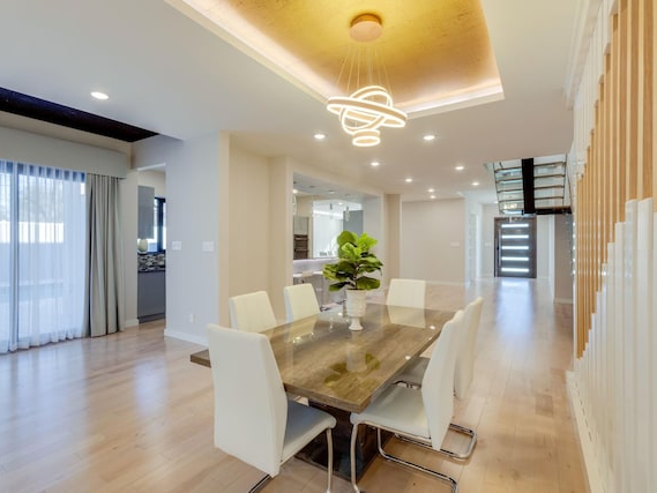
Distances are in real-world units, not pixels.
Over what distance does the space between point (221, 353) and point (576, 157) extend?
323 cm

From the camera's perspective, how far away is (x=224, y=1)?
2.11 meters

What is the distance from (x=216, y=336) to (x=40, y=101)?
13.2 feet

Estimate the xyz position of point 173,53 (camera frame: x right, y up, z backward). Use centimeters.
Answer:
(-109, 135, -232)

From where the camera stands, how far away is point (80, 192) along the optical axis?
449 cm

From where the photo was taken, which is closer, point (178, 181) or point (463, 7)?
point (463, 7)

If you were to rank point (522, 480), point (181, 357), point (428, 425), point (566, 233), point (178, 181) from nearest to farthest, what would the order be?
point (428, 425)
point (522, 480)
point (181, 357)
point (178, 181)
point (566, 233)

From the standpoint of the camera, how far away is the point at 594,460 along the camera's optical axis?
1.78m

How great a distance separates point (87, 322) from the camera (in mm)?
4537

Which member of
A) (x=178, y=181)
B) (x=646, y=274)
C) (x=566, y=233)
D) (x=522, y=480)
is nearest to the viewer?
(x=646, y=274)

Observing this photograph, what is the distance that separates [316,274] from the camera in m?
6.69

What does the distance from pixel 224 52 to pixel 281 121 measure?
1308mm

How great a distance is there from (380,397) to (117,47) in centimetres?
280

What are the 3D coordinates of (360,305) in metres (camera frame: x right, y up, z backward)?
(0.22, -0.41, -2.32)

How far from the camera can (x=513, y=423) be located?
2.42 m

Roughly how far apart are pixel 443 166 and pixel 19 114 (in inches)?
236

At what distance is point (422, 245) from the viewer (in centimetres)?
1059

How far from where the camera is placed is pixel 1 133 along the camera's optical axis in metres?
3.68

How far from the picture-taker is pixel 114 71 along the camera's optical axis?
253 centimetres

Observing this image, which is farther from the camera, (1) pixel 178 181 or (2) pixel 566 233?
(2) pixel 566 233

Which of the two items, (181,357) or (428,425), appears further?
(181,357)

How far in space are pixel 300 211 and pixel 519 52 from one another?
7.80 meters

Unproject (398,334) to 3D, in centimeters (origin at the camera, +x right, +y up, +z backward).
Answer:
(44, -56, -213)
